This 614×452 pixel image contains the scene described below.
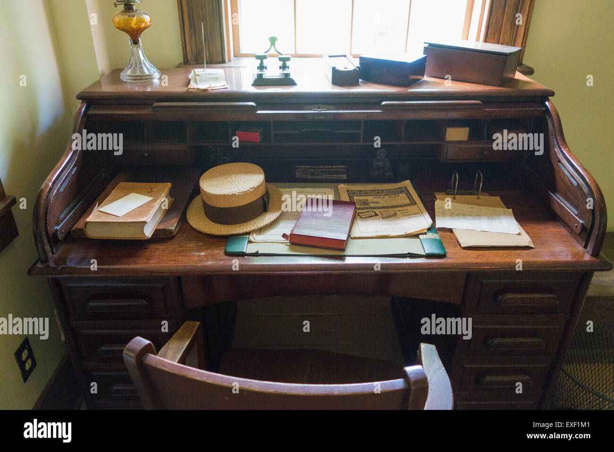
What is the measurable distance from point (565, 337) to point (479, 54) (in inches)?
37.7

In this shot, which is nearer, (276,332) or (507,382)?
(507,382)

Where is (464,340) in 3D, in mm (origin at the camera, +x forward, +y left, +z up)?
(1401, -497, -360)

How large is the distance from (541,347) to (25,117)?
1.82 m

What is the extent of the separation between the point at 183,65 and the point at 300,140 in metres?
0.63

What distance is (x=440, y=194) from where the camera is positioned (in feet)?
5.11

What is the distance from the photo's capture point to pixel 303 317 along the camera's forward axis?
2234 mm

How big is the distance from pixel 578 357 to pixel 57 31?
8.15 feet

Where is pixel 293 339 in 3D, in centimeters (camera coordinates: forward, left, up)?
(212, 7, -54)

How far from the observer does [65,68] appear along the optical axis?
1669mm

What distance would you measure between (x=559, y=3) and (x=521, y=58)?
23 cm

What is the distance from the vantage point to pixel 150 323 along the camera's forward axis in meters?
1.34

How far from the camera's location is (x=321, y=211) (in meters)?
1.38

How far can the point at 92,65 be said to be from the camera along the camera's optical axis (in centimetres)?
165

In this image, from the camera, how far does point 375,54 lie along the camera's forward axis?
158 cm

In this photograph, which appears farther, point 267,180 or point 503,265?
point 267,180

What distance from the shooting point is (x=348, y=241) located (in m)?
1.29

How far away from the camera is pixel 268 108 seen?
1460mm

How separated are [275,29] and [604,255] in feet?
5.92

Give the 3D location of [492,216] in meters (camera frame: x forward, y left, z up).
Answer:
(1.43, -0.59, 0.03)
